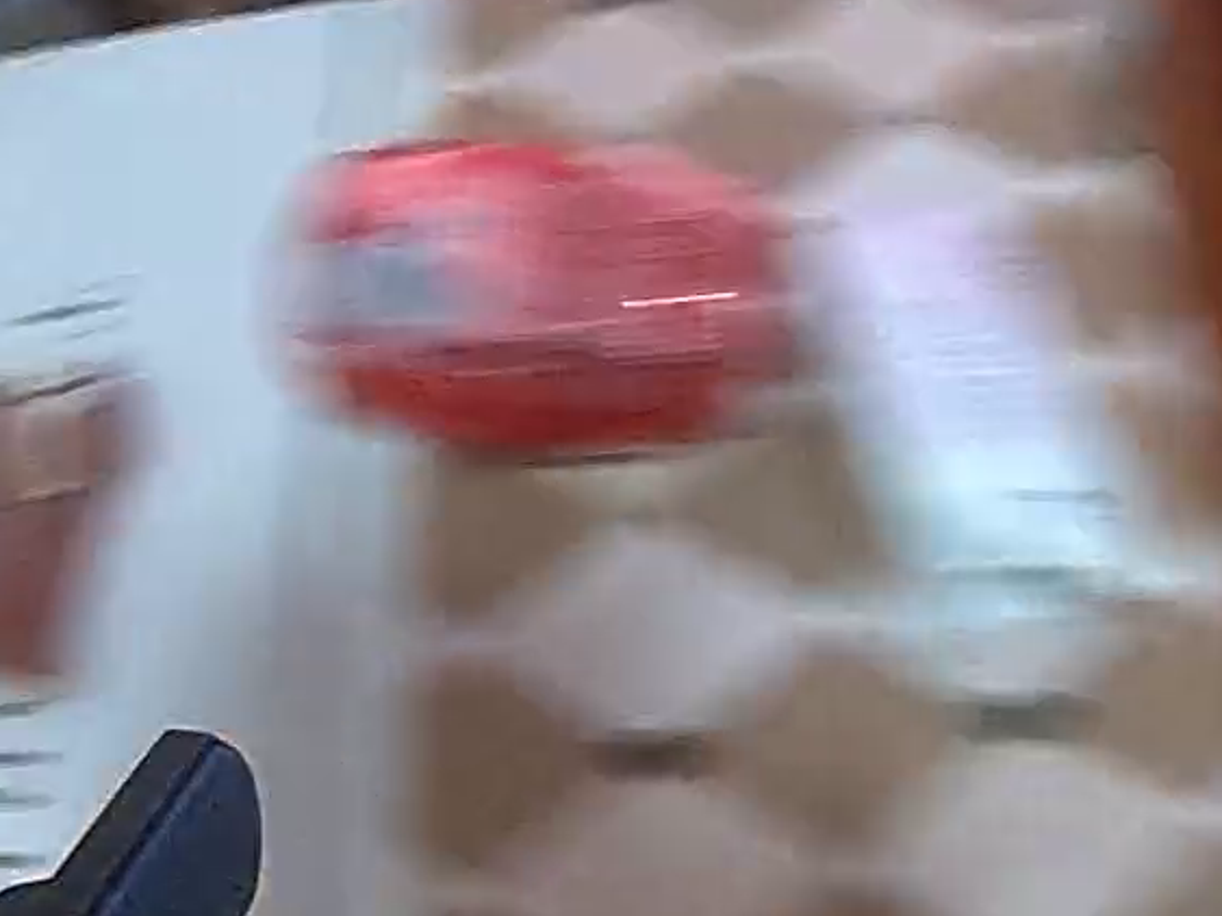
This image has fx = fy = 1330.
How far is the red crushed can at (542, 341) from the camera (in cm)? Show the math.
True size ≈ 7.6 cm
Edges: (542, 137), (542, 463)
Size in pixels = 463 - 137 = 326 px
Distance = focal length × true size / size in pixels = 1330 × 7.6 / 326 = 31.0 cm
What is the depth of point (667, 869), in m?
0.27
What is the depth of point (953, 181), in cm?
36.7
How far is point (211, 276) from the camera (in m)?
0.35
